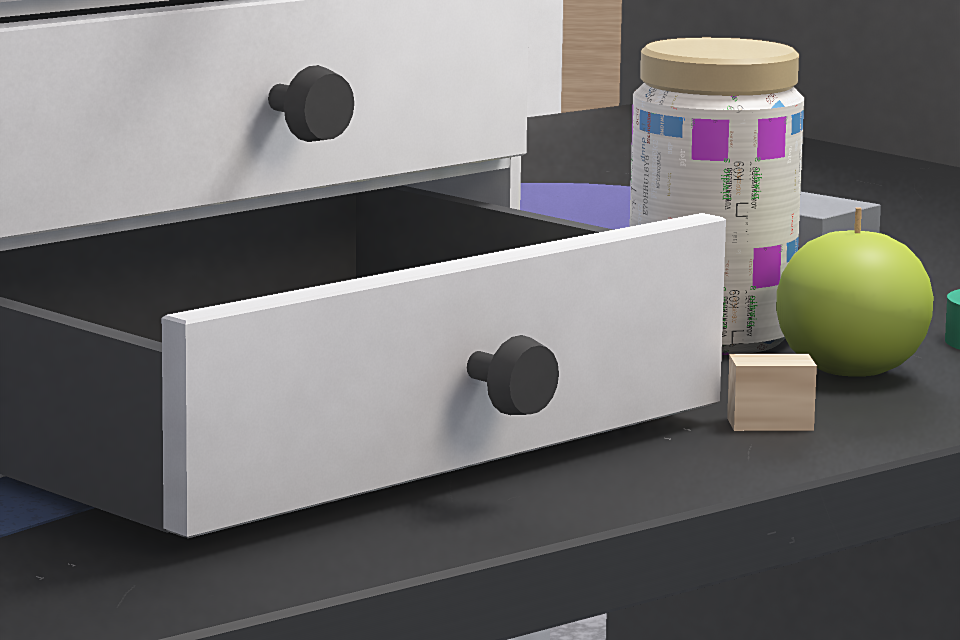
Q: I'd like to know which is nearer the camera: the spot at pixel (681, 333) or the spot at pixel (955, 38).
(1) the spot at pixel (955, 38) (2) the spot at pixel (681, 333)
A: (2)
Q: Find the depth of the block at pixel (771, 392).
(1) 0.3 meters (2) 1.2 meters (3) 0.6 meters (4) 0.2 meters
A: (2)
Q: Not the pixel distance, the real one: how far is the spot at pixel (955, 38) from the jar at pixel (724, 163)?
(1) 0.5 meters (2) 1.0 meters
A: (1)
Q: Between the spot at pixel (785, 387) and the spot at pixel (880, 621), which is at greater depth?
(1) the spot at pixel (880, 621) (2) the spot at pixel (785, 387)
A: (1)
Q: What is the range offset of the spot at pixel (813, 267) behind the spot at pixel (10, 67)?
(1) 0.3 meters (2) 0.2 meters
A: (2)
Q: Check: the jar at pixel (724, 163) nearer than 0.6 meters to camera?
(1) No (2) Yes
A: (1)
